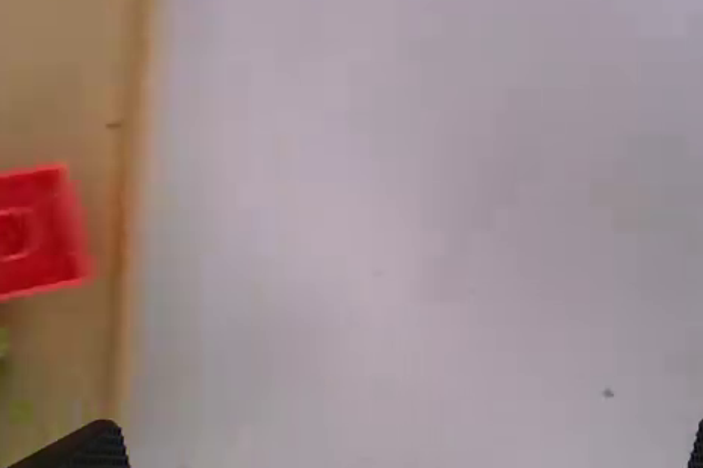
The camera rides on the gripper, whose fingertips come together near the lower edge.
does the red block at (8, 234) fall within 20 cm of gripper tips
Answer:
Yep.
